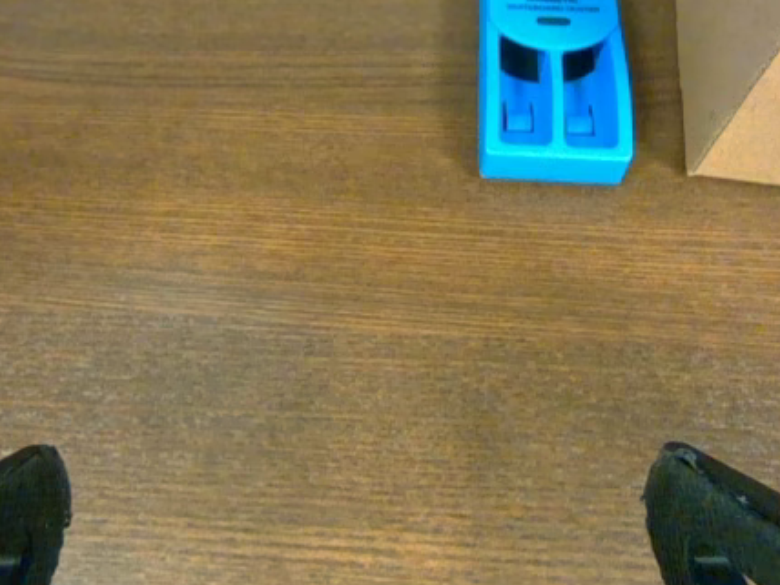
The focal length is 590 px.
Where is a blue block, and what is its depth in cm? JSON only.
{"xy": [556, 53], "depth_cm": 22.3}
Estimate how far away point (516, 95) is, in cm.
22.7
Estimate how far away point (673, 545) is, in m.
0.088
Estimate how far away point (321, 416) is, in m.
0.189
